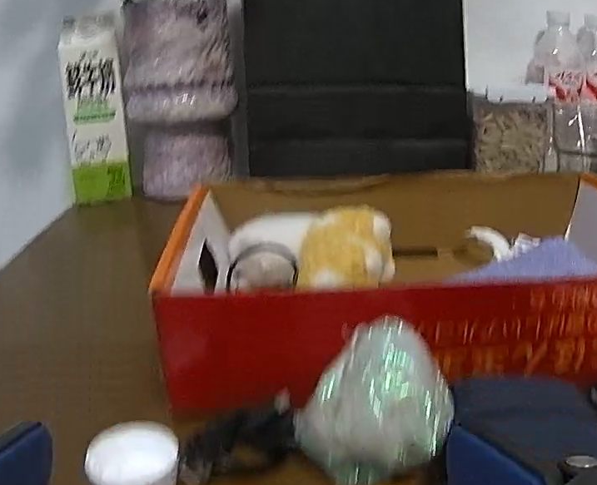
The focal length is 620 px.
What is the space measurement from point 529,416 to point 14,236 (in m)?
0.825

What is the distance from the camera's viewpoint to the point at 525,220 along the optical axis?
1.694 feet

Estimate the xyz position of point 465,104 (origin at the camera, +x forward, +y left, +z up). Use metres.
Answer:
(0.696, -0.195, 0.161)

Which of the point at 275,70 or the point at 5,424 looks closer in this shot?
the point at 5,424

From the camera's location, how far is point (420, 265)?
1.643ft

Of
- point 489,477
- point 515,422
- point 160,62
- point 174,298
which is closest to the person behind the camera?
point 489,477

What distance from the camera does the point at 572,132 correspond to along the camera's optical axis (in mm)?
712

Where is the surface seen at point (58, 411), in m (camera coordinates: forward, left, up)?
(0.315, 0.131, -0.092)

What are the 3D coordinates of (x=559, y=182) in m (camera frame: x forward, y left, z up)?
(0.506, -0.226, 0.053)

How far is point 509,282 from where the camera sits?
28.4 centimetres

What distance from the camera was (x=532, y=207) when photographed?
20.17 inches

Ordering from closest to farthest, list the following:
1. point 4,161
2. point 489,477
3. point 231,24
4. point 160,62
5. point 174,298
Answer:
point 489,477 → point 174,298 → point 160,62 → point 231,24 → point 4,161

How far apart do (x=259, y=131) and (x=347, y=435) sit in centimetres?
52.0

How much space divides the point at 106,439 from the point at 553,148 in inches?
25.31

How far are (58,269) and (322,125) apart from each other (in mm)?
340

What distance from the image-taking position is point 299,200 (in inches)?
19.91

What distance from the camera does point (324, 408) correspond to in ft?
0.798

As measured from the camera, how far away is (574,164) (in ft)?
2.285

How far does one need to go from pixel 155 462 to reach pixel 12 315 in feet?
0.802

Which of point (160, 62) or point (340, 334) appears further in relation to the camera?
point (160, 62)

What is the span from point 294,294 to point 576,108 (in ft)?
1.964

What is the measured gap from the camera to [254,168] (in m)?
0.720

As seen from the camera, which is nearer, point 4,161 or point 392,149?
point 392,149
